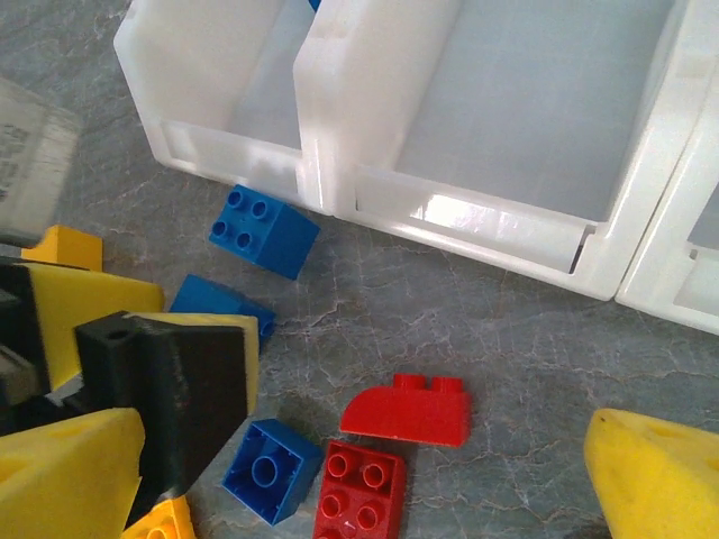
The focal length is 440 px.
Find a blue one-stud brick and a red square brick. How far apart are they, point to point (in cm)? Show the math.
Blue one-stud brick: pixel (270, 469), depth ≈ 19.7 cm
Red square brick: pixel (362, 485), depth ≈ 18.0 cm
Offset in the image plane ≈ 4.2 cm
Depth offset = 19.7 - 18.0 = 1.7 cm
Straight-line distance = √(offset in the image plane² + depth offset²) = √(4.2² + 1.7²) = 4.5 cm
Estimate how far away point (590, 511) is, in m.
0.165
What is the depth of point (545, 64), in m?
0.211
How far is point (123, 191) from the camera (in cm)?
30.1
